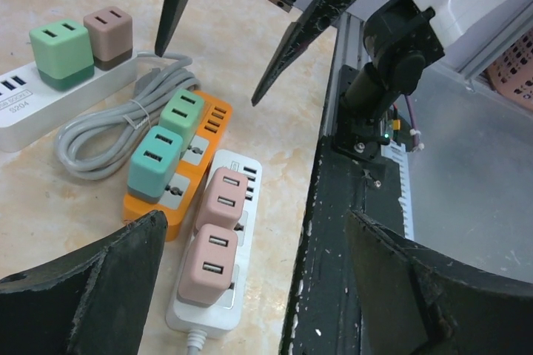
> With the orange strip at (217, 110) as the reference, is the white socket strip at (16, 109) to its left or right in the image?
Left.
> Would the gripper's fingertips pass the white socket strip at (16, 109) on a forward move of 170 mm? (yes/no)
Yes.
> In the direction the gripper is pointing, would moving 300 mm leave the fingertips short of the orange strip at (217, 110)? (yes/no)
No.
